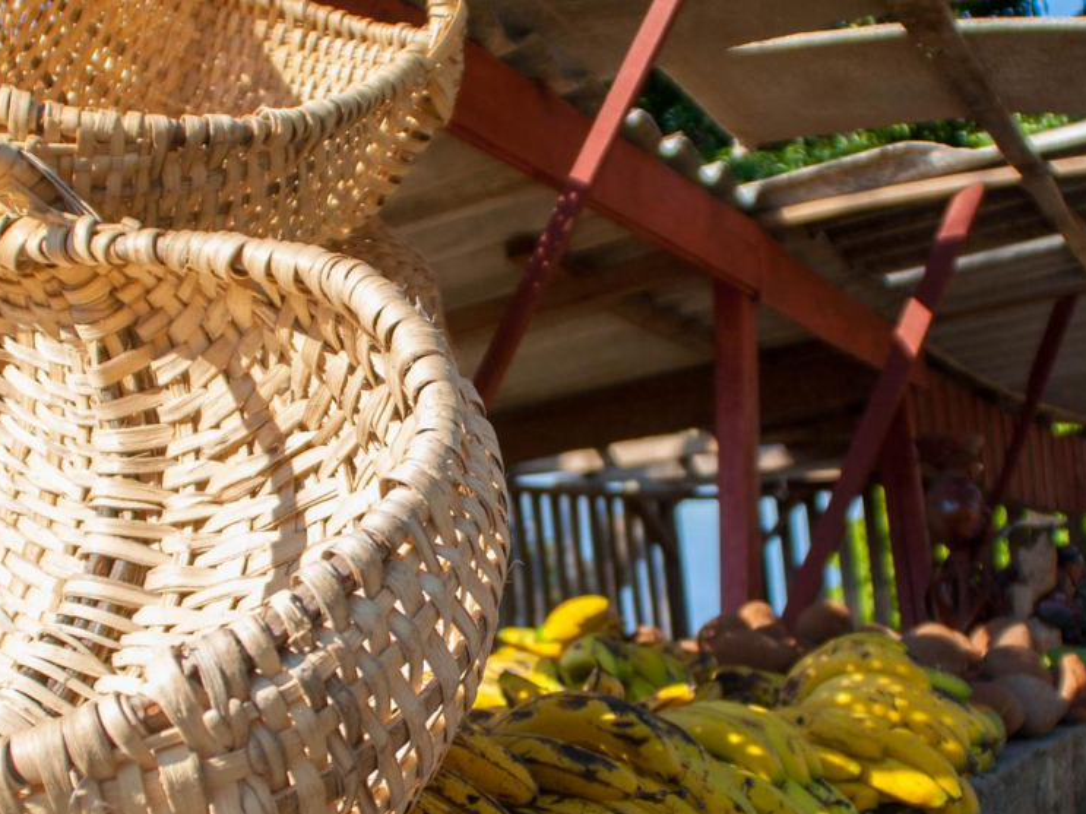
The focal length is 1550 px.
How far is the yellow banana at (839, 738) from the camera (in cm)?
284.4
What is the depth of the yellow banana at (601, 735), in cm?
224.6
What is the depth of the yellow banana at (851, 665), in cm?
339.1
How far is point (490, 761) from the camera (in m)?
1.97
